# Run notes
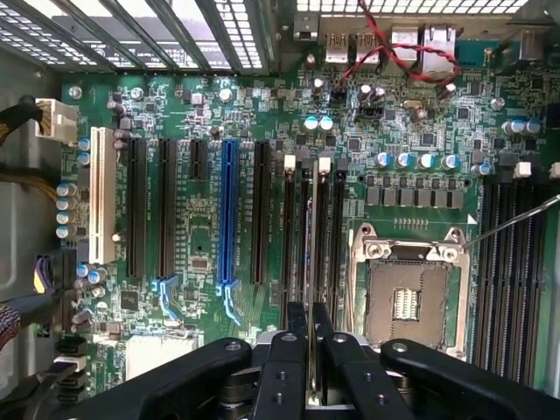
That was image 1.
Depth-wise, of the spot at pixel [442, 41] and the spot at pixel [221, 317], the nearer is the spot at pixel [442, 41].
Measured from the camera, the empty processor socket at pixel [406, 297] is 8.6 inches away.
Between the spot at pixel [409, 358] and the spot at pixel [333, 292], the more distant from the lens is the spot at pixel [333, 292].
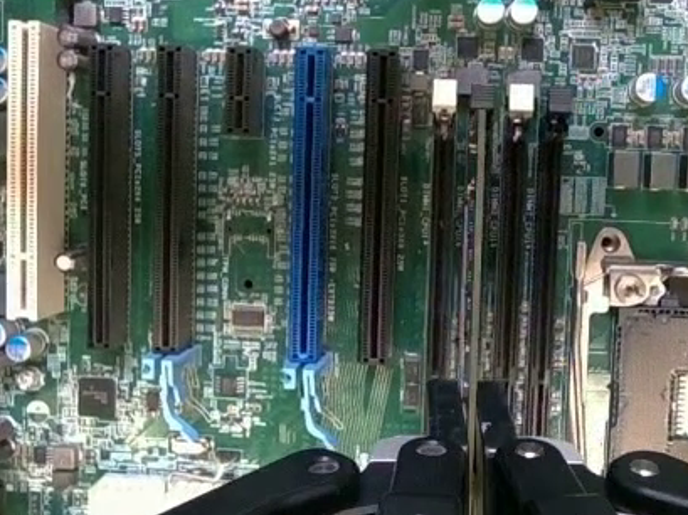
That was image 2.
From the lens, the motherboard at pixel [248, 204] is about 8.0 inches away.
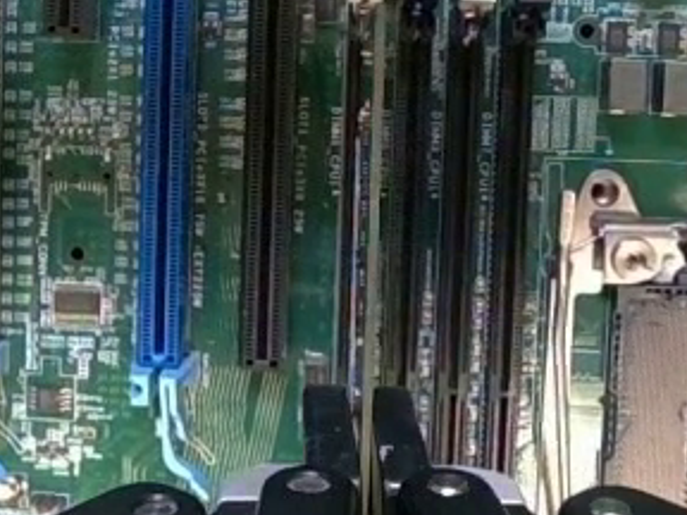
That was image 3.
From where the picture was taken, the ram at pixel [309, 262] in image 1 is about 8.7 inches away.
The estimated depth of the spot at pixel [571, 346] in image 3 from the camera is 7.7 inches.
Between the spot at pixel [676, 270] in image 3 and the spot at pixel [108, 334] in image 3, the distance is 4.6 inches.
